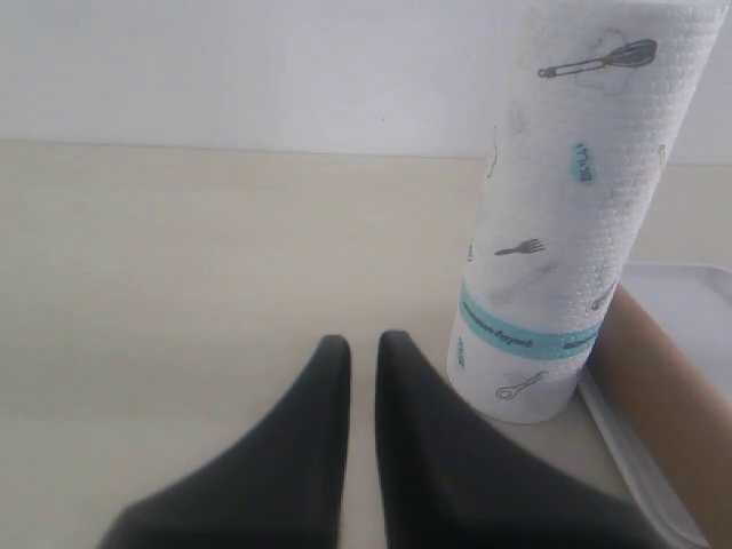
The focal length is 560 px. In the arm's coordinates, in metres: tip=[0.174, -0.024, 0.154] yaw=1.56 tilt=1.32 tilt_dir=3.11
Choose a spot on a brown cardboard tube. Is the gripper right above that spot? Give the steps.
Brown cardboard tube: pixel (670, 389)
Spot straight below the gripper: below the image
Gap right in the image ≈ 0.177 m
Gap up in the image ≈ 0.131 m
Image right, in the arm's axes = (cos(yaw), sin(yaw)) = (cos(1.56), sin(1.56)) = (0.011, 1.000)
Image up, in the arm's axes = (-sin(yaw), cos(yaw)) = (-1.000, 0.011)
Move = gap right × image right + gap up × image up = 0.177 × (0.011, 1.000) + 0.131 × (-1.000, 0.011) = (-0.129, 0.178) m
Target = tip + move = (0.174, -0.024) + (-0.129, 0.178) = (0.045, 0.154) m
Distance to move = √((-0.129)² + 0.178²) = 0.220 m
Lined up (within 0.02 m)? 0.220 ≥ 0.02, so no
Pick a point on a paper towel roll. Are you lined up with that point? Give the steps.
Paper towel roll: pixel (561, 206)
Spot straight below the gripper: below the image
Gap right in the image ≈ 0.091 m
Gap up in the image ≈ 0.145 m
Image right, in the arm's axes = (cos(yaw), sin(yaw)) = (cos(1.56), sin(1.56)) = (0.011, 1.000)
Image up, in the arm's axes = (-sin(yaw), cos(yaw)) = (-1.000, 0.011)
Move = gap right × image right + gap up × image up = 0.091 × (0.011, 1.000) + 0.145 × (-1.000, 0.011) = (-0.144, 0.093) m
Target = tip + move = (0.174, -0.024) + (-0.144, 0.093) = (0.030, 0.069) m
Distance to move = √((-0.144)² + 0.093²) = 0.171 m
Lined up (within 0.02 m)? 0.171 ≥ 0.02, so no
